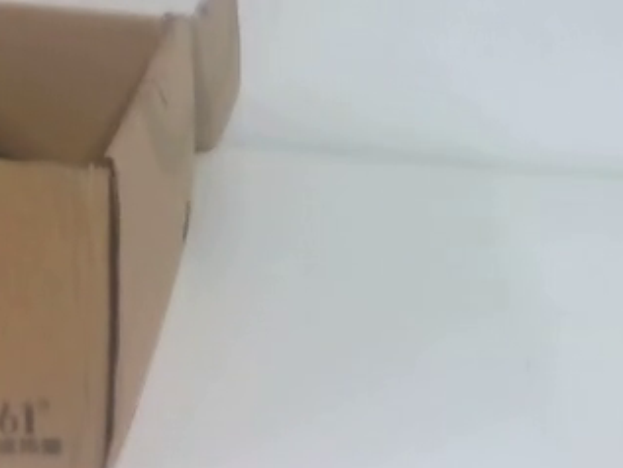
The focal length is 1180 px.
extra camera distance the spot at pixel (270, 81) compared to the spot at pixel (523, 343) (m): 0.158
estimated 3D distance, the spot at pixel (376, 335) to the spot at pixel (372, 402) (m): 0.056
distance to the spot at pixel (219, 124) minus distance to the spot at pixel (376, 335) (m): 0.131
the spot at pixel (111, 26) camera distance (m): 0.520
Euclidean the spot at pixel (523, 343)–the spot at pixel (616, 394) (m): 0.051
